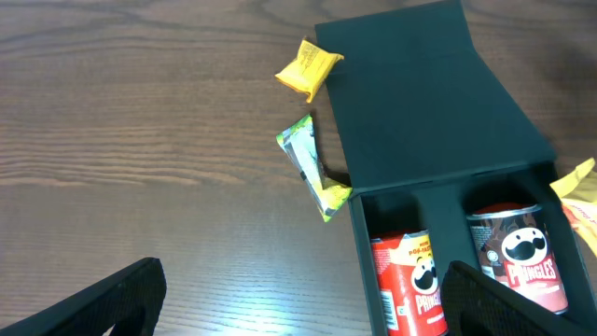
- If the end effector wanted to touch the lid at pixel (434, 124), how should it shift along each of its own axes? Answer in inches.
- Using the gripper's own axes, the move from the fingertips to the lid at pixel (434, 124) is 5.8 in to the right, 1.2 in down and 9.8 in forward.
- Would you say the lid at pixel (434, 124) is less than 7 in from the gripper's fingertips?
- no
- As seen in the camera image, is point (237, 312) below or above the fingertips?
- In the camera image, point (237, 312) is below the fingertips.
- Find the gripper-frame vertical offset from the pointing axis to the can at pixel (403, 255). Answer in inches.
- In the gripper frame, the vertical correction needed to align with the can at pixel (403, 255) is 5.3 in down.
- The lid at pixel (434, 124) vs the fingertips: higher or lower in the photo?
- The lid at pixel (434, 124) is higher in the photo.
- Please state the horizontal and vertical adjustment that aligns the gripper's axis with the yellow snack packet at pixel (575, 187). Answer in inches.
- It's 9.1 in to the right and 2.1 in down in the gripper's frame.
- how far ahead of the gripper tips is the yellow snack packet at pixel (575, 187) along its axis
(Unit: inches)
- Around 5.9 in forward.
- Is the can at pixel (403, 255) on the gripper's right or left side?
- Right, I think.
